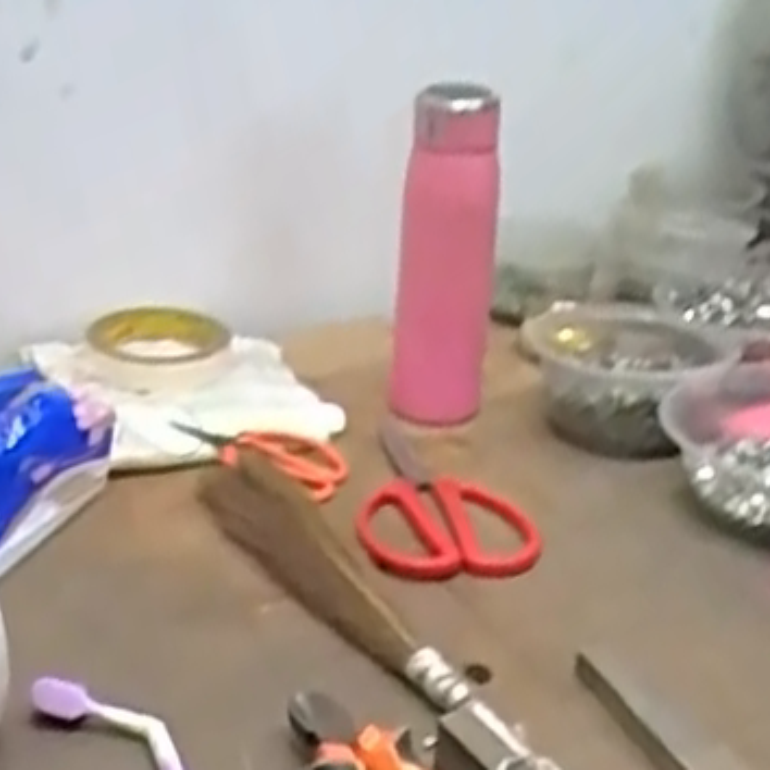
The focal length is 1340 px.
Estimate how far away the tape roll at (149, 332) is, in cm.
93.5
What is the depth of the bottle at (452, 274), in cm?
89.1
